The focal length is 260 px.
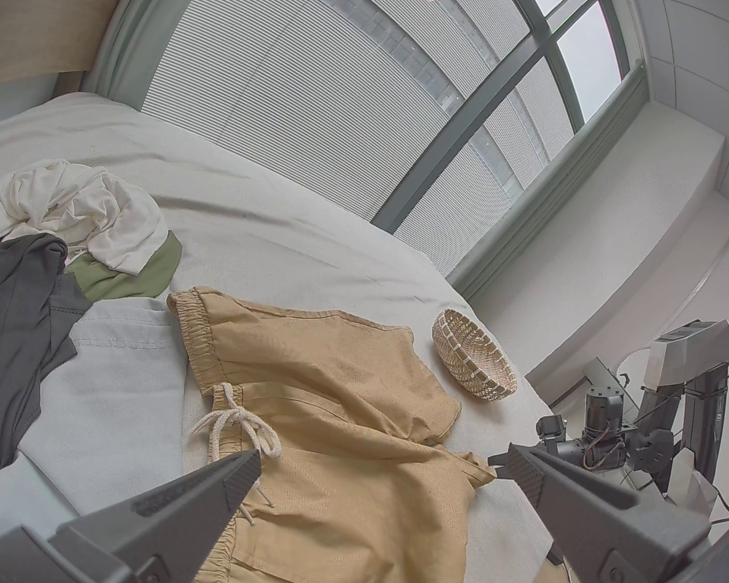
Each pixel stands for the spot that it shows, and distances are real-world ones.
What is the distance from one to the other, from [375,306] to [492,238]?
1.51 m

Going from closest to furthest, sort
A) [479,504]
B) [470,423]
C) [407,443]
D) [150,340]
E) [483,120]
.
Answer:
[150,340], [407,443], [479,504], [470,423], [483,120]

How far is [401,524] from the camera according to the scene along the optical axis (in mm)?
203

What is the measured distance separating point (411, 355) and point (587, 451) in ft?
1.16

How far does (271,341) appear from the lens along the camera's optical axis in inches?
10.10

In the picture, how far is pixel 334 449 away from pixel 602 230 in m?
2.29

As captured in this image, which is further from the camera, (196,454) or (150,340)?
(150,340)

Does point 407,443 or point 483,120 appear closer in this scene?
point 407,443

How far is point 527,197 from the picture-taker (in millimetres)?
1626

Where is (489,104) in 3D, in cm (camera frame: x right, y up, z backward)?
(66.6, 104.9, -119.4)

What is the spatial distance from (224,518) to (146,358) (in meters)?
0.21

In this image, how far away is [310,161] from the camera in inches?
48.89

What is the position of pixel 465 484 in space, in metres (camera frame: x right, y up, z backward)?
(0.115, -0.220, -0.239)

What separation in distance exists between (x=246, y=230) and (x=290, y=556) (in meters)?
0.54

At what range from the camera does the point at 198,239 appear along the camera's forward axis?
1.325ft

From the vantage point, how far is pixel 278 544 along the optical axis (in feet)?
0.48

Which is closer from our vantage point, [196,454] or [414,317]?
[196,454]

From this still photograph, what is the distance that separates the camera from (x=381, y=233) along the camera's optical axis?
1362mm

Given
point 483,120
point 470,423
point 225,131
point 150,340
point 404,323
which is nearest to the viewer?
point 150,340

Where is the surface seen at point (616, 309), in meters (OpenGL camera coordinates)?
(2.169, -0.095, -1.681)

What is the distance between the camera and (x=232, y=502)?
0.06m

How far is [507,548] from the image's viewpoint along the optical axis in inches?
9.80

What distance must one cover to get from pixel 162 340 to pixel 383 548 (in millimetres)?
299
